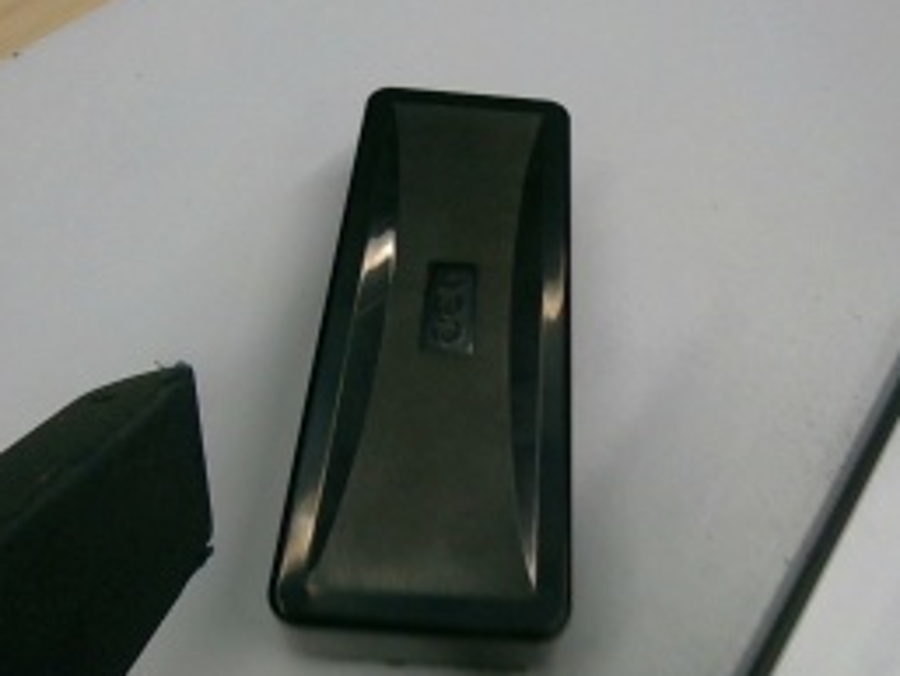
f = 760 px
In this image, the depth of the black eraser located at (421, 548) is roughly 0.128 metres.
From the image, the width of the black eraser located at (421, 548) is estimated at 0.048 metres.
